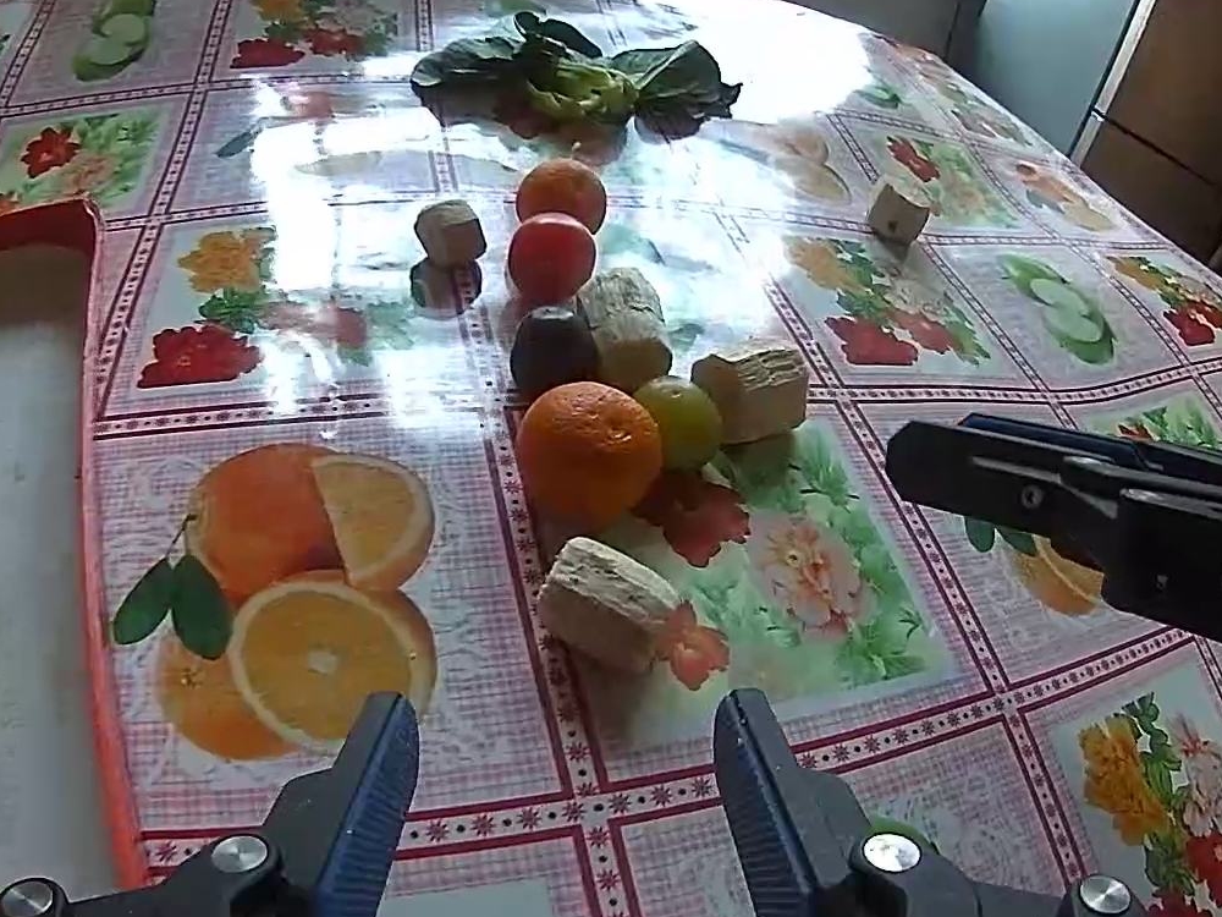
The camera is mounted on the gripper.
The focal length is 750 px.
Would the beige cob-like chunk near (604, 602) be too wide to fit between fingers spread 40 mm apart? No
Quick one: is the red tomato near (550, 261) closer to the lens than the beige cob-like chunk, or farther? Farther
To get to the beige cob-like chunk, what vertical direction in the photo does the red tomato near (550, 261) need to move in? Down
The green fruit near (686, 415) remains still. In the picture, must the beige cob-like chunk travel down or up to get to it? Up
